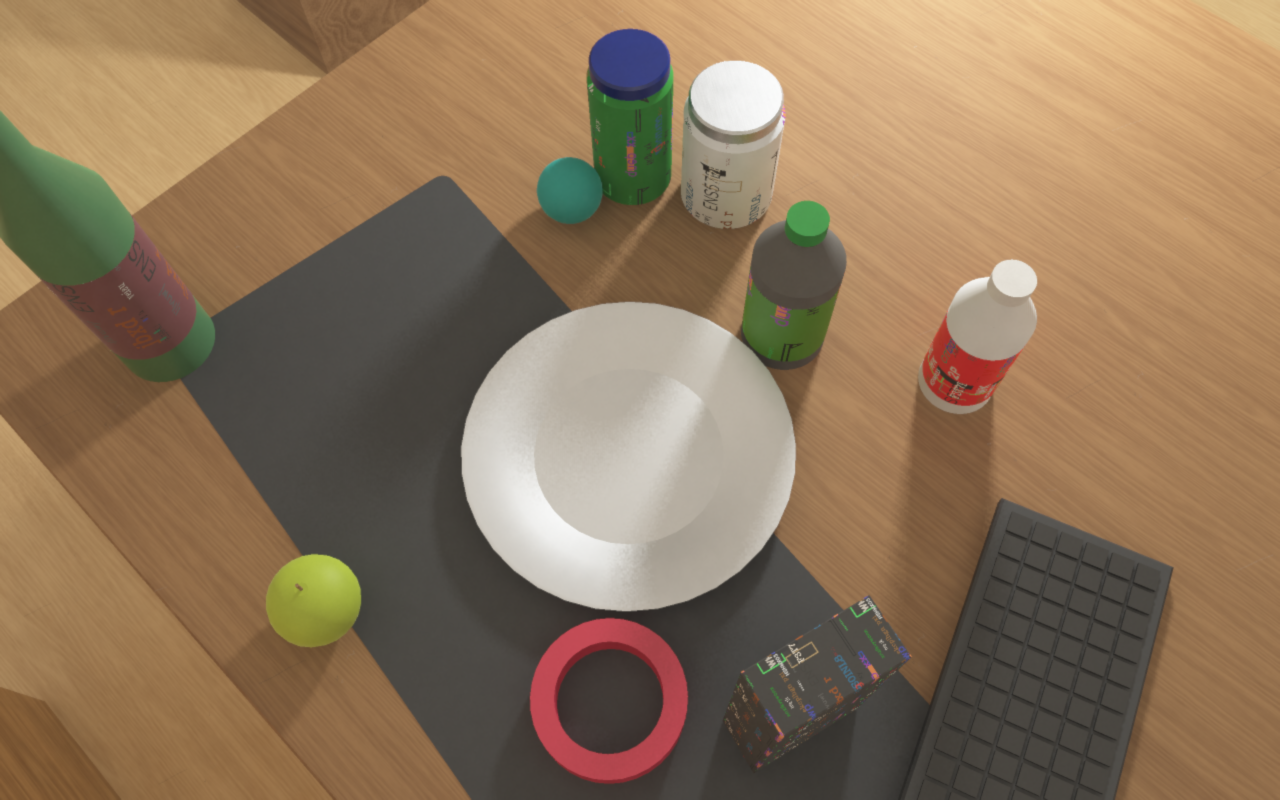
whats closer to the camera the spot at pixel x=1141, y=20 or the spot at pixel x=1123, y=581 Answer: The spot at pixel x=1123, y=581.
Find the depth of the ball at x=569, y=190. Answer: ~34.4 inches.
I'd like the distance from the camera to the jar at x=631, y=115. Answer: ~32.1 inches.
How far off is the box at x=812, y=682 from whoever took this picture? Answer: ~22.6 inches.
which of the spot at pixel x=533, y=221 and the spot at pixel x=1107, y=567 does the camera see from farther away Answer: The spot at pixel x=533, y=221.
